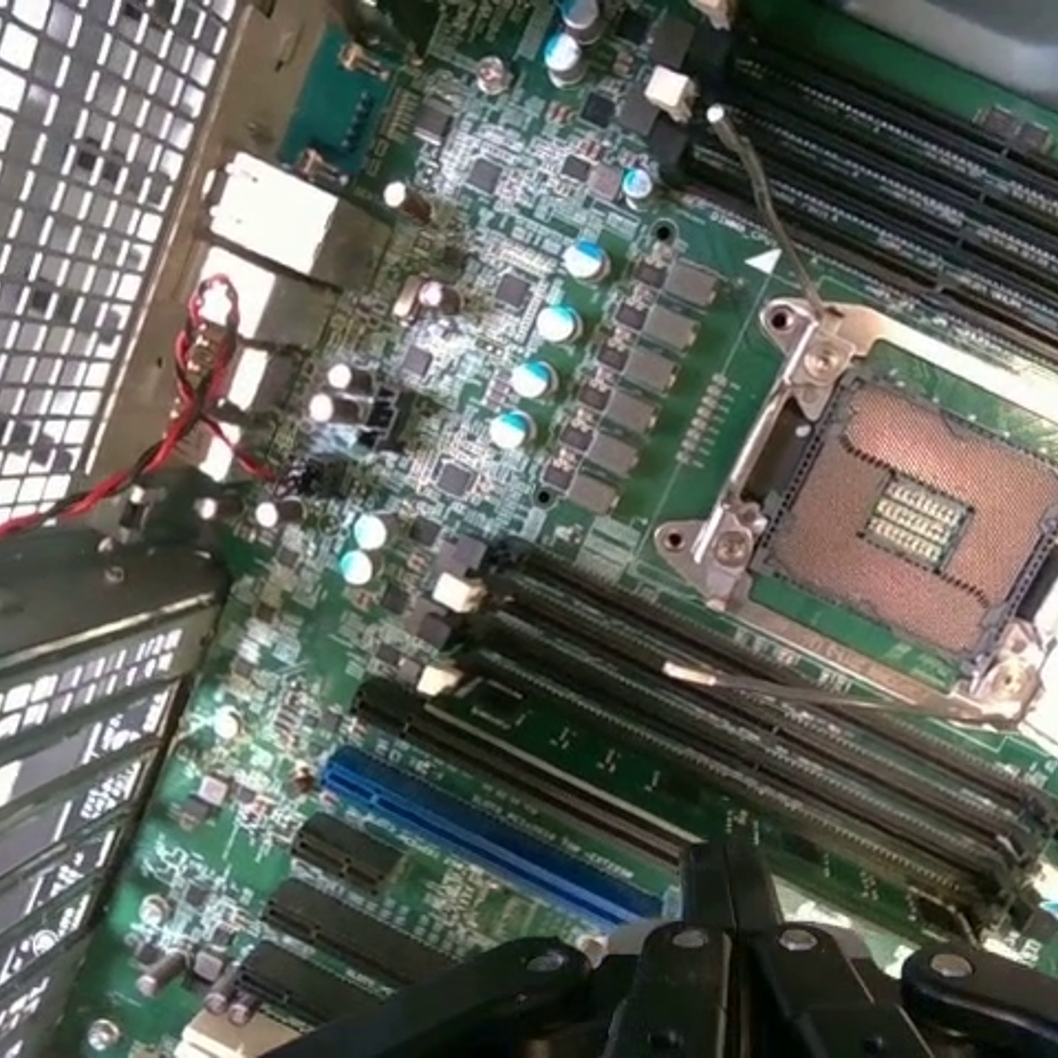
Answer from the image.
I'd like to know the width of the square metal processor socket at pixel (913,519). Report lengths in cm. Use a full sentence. From the image, the width of the square metal processor socket at pixel (913,519) is estimated at 5.9cm.
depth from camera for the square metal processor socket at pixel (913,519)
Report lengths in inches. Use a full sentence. The square metal processor socket at pixel (913,519) appears at a camera distance of 7.8in.
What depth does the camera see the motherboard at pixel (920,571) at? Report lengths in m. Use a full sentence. The motherboard at pixel (920,571) appears at a camera distance of 0.199m.
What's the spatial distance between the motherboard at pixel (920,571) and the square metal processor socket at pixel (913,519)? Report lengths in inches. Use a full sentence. The distance of the motherboard at pixel (920,571) from the square metal processor socket at pixel (913,519) is about 0.5in.
